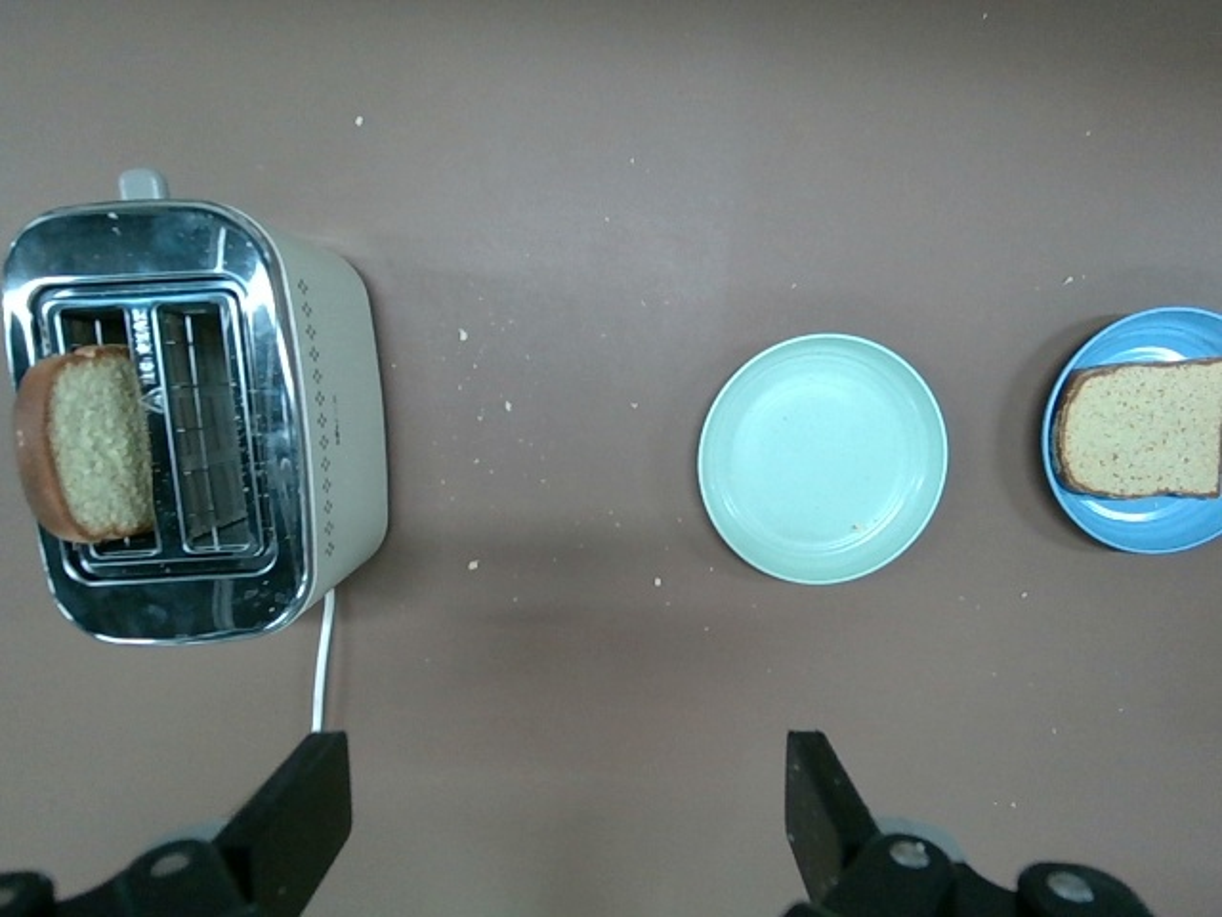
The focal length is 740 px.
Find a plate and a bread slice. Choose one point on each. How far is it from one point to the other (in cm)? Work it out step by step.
Plate: pixel (821, 463), depth ~ 59.8 cm
Bread slice: pixel (1138, 425), depth ~ 57.6 cm
Gap across the image ~ 24.6 cm
Depth gap = 59.8 - 57.6 = 2.2 cm
Straight-line distance = sqrt(gap across the image**2 + depth gap**2) = sqrt(24.6**2 + 2.2**2) = 24.7 cm
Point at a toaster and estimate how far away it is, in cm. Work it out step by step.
Position in the image: (243, 323)
Edge pixels: (172, 198), (227, 636)
Apparent span = sqrt((227 - 172)**2 + (636 - 198)**2) = 441 px
True span ~ 24.4 cm
Distance = focal length * true span / apparent span = 740 * 24.4 / 441 = 40.9 cm
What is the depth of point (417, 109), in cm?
56.1
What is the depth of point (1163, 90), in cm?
57.4
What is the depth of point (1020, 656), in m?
0.632
